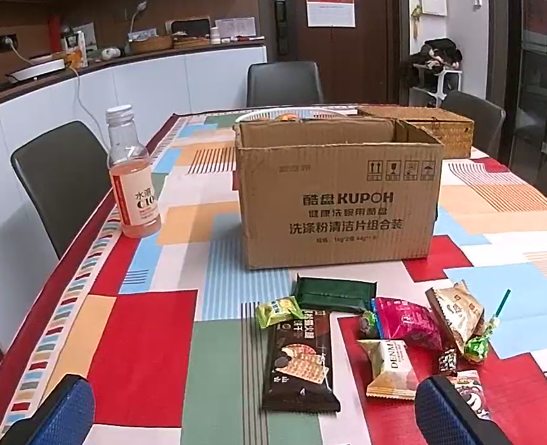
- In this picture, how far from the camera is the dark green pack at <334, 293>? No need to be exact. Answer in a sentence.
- The dark green pack at <334, 293> lies at roughly 41 centimeters from the camera.
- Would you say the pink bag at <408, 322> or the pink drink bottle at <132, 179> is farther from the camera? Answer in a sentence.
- Between the pink bag at <408, 322> and the pink drink bottle at <132, 179>, the object deeper in the scene is the pink drink bottle.
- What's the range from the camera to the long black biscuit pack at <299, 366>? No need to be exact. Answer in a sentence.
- From the viewpoint of this photo, the long black biscuit pack at <299, 366> is 31 centimeters away.
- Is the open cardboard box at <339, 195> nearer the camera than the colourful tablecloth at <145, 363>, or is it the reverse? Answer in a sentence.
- Of the colourful tablecloth at <145, 363> and the open cardboard box at <339, 195>, the one nearer the lens is the colourful tablecloth.
